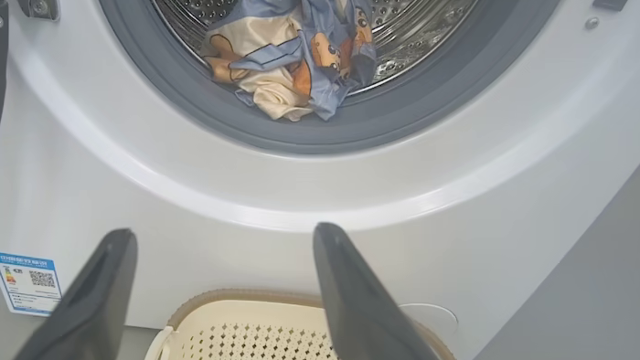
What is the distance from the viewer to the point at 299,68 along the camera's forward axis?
376 mm

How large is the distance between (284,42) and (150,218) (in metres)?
0.196

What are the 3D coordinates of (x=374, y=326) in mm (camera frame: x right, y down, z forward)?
(8, 23, 73)

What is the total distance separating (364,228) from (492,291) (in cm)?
16.6

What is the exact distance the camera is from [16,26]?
27.1 cm

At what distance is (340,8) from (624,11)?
20.4 cm

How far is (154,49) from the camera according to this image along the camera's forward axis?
0.992 feet

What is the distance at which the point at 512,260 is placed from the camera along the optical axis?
1.501ft

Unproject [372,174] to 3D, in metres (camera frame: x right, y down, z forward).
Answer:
(0.044, -0.004, 0.396)

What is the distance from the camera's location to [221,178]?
1.252 feet

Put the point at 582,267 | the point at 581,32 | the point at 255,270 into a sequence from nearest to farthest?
the point at 581,32
the point at 255,270
the point at 582,267

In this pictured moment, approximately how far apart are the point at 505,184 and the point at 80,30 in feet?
1.156

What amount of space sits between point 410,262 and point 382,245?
0.038m

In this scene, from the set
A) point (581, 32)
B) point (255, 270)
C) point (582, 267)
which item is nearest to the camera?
point (581, 32)

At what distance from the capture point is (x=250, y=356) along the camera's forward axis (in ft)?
1.585

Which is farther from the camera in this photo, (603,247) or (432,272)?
(603,247)

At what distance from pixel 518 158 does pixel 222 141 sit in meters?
0.237

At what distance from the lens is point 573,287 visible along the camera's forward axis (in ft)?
2.469

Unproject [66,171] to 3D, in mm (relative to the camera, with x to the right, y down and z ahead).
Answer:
(-210, -6, 339)

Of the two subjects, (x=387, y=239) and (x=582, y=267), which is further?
(x=582, y=267)

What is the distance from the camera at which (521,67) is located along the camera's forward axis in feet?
1.139

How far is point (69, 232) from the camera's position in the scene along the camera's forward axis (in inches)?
15.16

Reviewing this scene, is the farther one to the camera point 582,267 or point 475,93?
point 582,267
